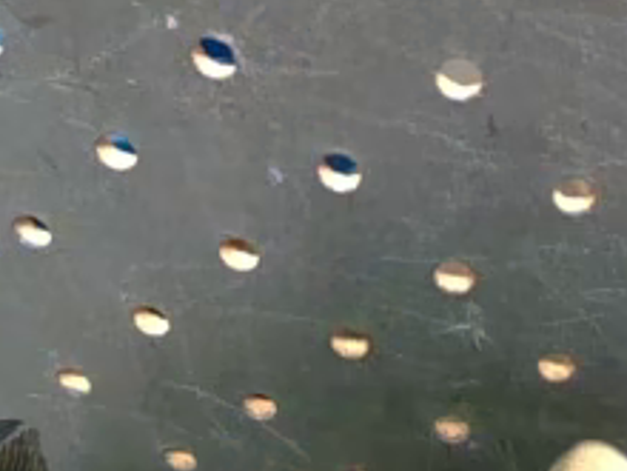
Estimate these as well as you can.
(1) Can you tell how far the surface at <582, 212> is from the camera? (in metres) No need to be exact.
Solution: Around 0.10 m.
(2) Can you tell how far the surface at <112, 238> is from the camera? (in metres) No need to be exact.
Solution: Around 0.12 m.
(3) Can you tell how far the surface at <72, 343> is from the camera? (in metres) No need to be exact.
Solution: Around 0.13 m.
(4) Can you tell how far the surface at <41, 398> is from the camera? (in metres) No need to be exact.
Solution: Around 0.14 m.
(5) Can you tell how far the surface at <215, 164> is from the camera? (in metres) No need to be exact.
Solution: Around 0.11 m.
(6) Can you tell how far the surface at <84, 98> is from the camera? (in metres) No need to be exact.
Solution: Around 0.11 m.
